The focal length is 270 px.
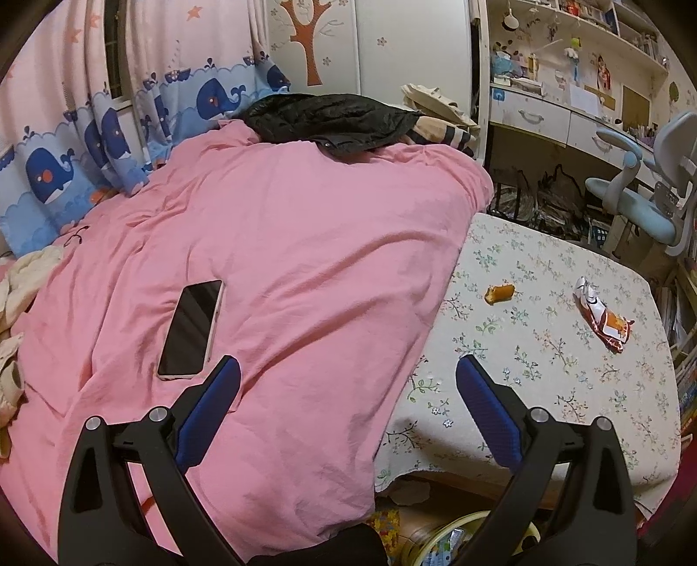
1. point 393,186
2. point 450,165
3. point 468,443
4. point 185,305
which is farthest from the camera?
point 450,165

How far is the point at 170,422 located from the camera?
0.062 meters

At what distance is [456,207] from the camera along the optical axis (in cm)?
52.7

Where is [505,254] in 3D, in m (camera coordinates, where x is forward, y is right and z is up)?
(0.432, 0.294, 0.053)

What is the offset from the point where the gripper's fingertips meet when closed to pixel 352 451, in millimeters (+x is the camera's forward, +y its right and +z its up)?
(74, 5, -115)

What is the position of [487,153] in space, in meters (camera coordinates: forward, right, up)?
(1.173, 0.751, 0.695)

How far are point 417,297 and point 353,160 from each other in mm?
469

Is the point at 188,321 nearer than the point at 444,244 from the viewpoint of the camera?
Yes

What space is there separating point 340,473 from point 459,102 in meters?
1.387

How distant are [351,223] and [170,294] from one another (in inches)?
11.84

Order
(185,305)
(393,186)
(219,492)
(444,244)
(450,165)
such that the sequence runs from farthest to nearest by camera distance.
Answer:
(450,165) → (393,186) → (444,244) → (185,305) → (219,492)

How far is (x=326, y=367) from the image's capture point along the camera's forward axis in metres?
0.239

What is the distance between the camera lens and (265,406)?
207 mm

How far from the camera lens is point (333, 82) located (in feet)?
3.870

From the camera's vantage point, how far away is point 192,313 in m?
0.323

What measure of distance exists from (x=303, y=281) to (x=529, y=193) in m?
1.641

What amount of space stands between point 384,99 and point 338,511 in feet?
4.978

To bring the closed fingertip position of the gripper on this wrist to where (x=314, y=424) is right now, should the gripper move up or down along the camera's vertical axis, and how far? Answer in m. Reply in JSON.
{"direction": "down", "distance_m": 0.086}

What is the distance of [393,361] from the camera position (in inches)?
10.24

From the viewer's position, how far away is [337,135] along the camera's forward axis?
0.683 m

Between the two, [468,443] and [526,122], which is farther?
[526,122]

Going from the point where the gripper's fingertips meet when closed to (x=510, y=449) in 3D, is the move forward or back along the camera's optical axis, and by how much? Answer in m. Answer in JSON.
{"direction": "back", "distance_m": 0.073}

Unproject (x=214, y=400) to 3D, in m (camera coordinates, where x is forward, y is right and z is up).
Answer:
(0.083, -0.048, -0.043)

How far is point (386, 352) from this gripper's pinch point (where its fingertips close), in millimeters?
142

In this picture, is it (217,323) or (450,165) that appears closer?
(217,323)

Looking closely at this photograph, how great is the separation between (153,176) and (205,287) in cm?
86.0

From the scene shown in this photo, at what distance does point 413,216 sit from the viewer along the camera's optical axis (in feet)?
1.410
